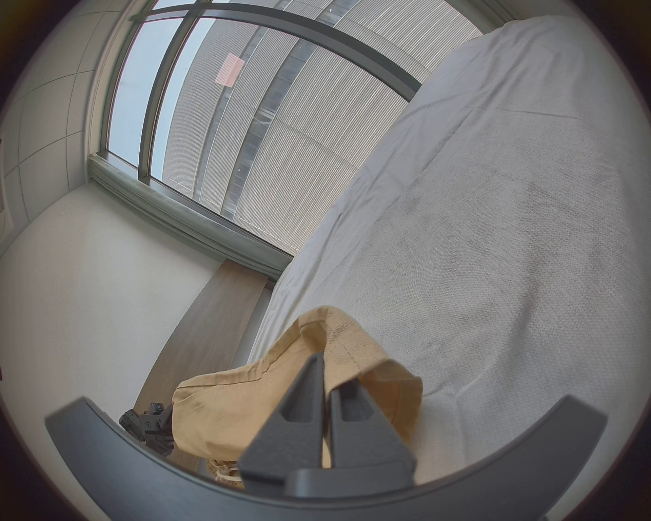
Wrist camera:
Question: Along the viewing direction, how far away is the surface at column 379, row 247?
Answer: about 29.5cm

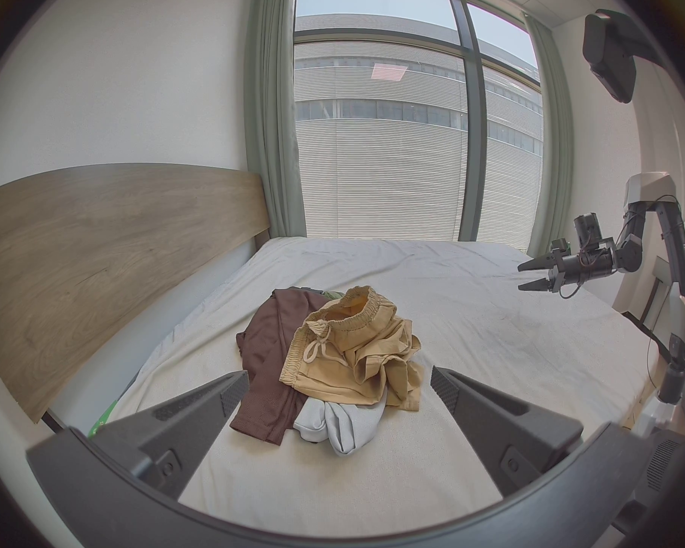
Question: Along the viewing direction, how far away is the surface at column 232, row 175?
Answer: about 85.0cm

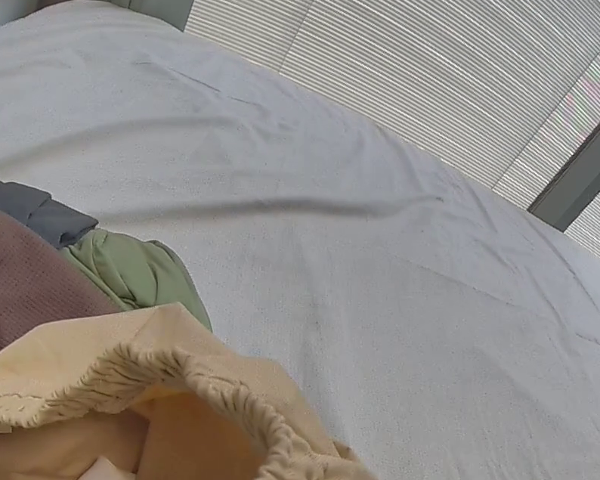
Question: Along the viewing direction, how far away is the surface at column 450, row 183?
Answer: about 91.4cm

